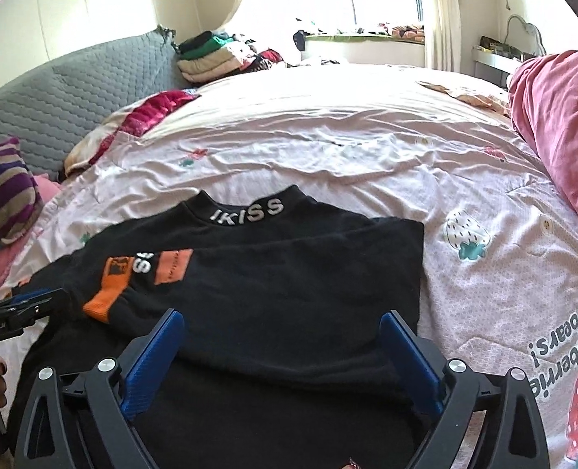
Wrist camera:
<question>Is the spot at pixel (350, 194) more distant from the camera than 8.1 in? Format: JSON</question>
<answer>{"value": true}</answer>
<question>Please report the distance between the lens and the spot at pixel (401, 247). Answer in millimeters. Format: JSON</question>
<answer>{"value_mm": 203}</answer>
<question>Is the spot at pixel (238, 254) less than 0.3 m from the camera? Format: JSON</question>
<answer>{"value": true}</answer>
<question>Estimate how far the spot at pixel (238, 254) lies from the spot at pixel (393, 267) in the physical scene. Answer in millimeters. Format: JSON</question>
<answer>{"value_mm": 149}</answer>
